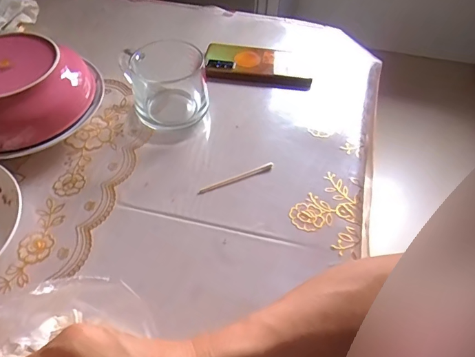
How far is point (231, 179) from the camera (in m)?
0.444
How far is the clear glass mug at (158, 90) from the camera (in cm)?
49.3
